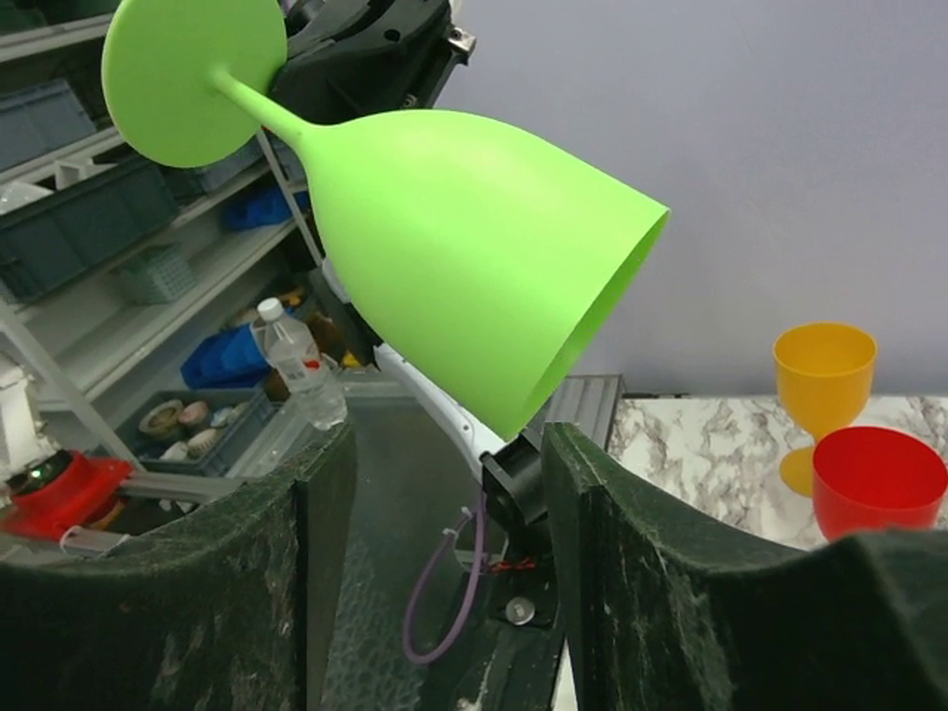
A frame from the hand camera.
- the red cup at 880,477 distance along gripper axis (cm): 12.8
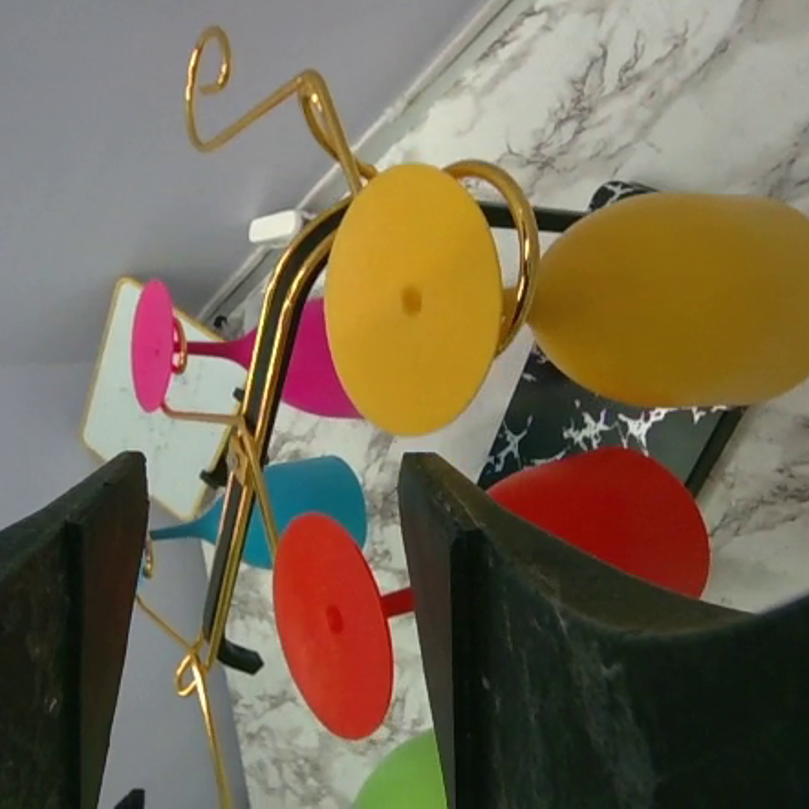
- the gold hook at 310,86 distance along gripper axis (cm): 15.6
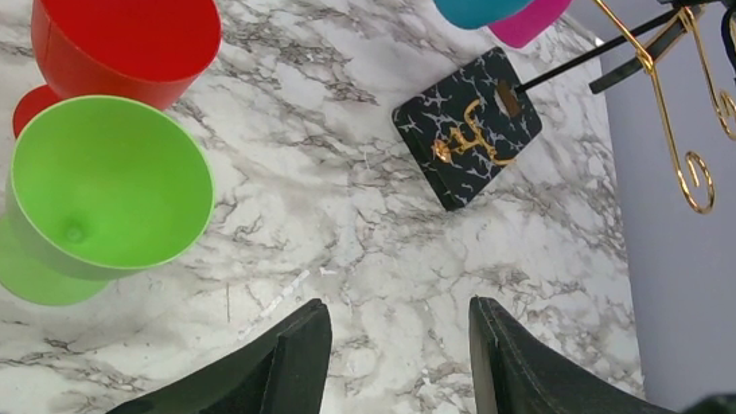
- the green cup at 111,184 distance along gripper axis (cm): 13.6
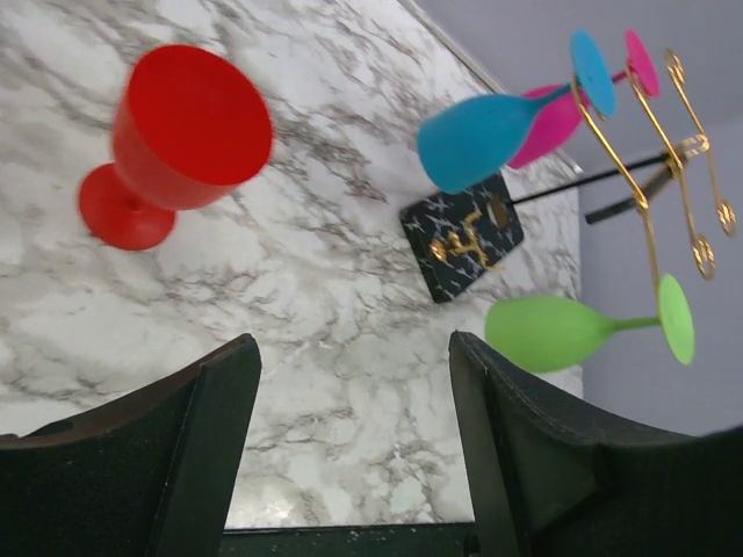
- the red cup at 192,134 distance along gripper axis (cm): 14.3
